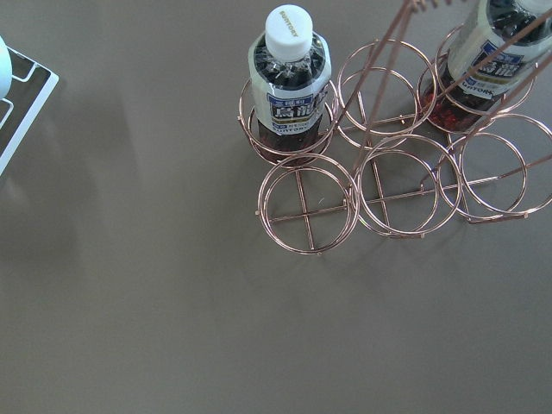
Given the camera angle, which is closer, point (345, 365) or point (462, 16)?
point (345, 365)

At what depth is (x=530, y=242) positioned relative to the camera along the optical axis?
439mm

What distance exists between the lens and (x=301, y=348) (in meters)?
0.442

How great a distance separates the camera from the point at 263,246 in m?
0.455

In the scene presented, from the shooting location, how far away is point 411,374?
0.433 m

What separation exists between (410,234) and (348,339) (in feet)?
0.435

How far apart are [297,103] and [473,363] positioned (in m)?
0.341

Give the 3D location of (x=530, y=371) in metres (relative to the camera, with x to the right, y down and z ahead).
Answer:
(0.271, 0.173, 0.426)

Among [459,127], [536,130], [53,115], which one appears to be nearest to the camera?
[459,127]

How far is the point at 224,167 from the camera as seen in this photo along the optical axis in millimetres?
466

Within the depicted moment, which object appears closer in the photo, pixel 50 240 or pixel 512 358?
pixel 512 358

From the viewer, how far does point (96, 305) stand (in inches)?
18.07

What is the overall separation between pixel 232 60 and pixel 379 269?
0.297 m

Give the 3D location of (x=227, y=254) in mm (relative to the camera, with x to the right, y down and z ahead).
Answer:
(-56, 52, 456)

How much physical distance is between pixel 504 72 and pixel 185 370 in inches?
16.56

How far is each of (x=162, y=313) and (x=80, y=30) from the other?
0.358 m

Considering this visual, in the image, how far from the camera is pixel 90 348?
1.491 feet

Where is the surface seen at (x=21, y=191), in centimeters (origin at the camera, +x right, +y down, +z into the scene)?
(-30.4, -2.1, 47.7)

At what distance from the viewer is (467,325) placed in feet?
1.425

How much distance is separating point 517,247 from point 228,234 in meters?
0.320

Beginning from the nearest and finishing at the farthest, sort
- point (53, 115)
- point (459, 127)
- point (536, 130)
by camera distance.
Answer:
1. point (459, 127)
2. point (536, 130)
3. point (53, 115)

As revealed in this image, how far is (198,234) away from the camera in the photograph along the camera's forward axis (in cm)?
46.0
